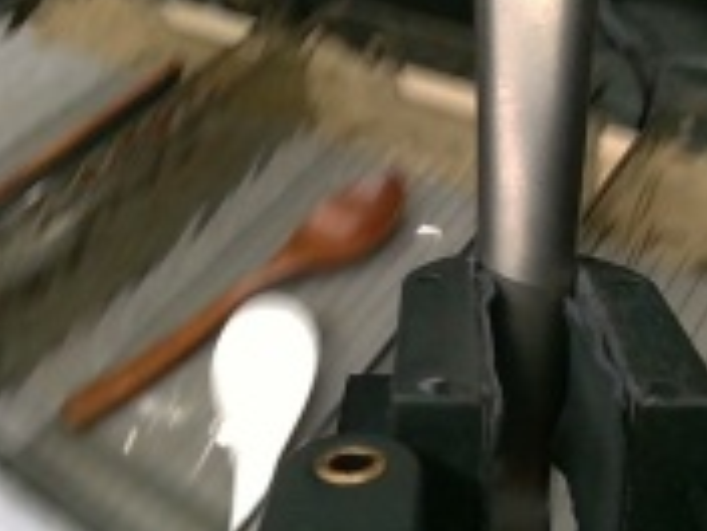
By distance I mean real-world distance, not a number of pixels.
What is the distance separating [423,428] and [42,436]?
0.339 m

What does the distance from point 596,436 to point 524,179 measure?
1.05 inches

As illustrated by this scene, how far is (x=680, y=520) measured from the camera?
2.87 inches

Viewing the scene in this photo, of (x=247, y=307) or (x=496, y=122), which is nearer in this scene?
(x=496, y=122)

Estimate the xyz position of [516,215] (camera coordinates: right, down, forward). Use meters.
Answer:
(0.017, -0.005, 0.090)

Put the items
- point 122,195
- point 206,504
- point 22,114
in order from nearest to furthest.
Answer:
1. point 206,504
2. point 122,195
3. point 22,114

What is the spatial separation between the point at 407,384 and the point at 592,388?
0.020 m

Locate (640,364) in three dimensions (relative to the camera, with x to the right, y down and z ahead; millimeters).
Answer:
(26, 9, 77)

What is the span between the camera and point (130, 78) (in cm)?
56.0

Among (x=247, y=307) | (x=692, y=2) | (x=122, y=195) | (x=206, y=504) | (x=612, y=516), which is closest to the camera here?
(x=612, y=516)

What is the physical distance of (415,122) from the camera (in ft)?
1.486

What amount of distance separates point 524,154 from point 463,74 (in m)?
0.338

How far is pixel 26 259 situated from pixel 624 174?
256 millimetres

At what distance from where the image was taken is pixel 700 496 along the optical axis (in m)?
0.071

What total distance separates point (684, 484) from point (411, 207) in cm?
36.7

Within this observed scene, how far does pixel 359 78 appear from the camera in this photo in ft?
1.505

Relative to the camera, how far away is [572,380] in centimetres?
9.0

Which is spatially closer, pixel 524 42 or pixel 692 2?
pixel 524 42

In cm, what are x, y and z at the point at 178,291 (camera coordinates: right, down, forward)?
(-8.1, 1.2, 42.2)

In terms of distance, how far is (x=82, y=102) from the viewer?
550mm

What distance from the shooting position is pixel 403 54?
432 millimetres

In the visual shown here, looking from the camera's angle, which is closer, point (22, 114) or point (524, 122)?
point (524, 122)

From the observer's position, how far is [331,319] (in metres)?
0.395
